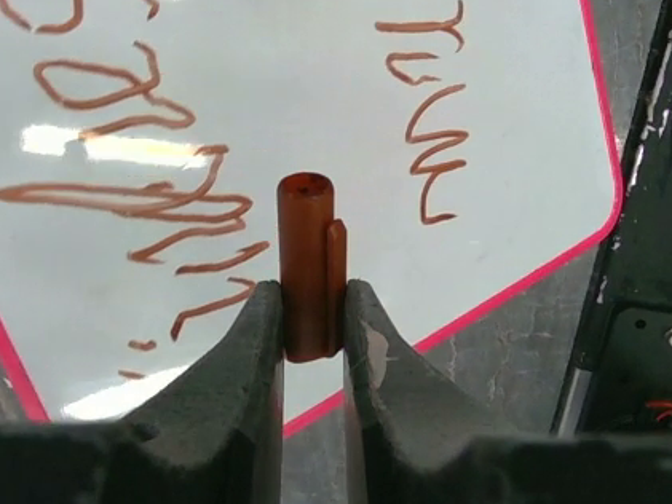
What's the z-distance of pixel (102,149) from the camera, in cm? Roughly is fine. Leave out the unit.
23

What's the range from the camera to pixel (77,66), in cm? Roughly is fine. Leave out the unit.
22

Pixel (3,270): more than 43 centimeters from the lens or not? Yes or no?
No.

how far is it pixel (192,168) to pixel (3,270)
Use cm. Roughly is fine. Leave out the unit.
7

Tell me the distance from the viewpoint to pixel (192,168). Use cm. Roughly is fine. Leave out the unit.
25

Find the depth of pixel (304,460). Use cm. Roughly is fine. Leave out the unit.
50

